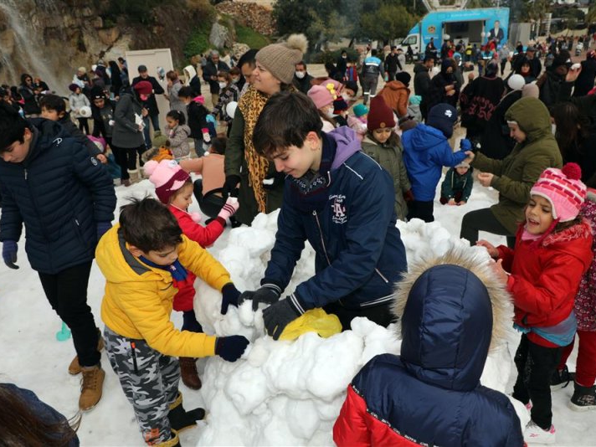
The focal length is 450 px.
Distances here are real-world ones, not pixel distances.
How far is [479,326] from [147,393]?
182cm

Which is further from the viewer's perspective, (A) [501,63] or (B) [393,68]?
(A) [501,63]

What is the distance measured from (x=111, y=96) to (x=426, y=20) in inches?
888

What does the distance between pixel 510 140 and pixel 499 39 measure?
82.2ft

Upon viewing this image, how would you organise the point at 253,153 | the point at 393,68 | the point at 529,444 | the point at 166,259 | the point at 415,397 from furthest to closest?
the point at 393,68
the point at 253,153
the point at 529,444
the point at 166,259
the point at 415,397

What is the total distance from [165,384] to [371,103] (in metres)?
3.06

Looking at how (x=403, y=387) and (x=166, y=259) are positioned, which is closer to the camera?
(x=403, y=387)

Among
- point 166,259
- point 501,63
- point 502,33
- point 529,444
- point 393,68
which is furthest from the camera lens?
point 502,33

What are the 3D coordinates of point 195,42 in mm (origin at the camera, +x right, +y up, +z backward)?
(-5688, 10052, -25022)

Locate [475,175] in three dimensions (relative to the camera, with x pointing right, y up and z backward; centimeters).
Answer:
(278, 76, -707)

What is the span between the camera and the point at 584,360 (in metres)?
2.85

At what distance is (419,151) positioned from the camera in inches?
173

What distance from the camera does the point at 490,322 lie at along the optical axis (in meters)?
1.43

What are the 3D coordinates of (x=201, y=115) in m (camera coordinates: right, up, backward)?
(-1.75, 1.95, -8.18)

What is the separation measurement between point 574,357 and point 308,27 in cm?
3240

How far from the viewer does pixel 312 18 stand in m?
32.2

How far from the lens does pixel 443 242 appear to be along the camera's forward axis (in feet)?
9.13

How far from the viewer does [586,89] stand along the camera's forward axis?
9345 mm

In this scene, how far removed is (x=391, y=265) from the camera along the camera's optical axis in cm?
216

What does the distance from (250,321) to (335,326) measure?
0.42 meters

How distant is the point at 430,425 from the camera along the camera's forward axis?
145cm

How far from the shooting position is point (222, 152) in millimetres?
5054

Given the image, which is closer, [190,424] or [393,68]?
[190,424]
